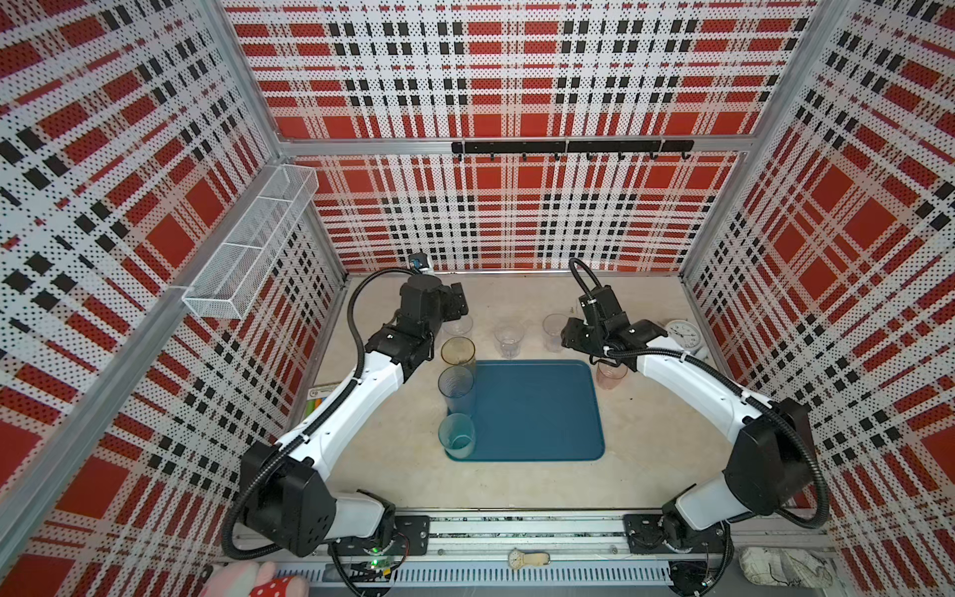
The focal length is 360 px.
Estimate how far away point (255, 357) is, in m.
0.84
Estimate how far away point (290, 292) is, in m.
0.99
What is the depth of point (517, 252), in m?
1.25
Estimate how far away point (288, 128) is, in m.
0.89
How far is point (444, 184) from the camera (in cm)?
102.7
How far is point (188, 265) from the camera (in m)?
0.66
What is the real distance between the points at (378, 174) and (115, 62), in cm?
51.3
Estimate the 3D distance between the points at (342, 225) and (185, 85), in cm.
48.8
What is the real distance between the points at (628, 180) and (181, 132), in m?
1.00
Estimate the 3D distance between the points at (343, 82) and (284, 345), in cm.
65.6
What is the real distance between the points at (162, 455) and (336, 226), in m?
0.71
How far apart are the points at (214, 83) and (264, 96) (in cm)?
11.3
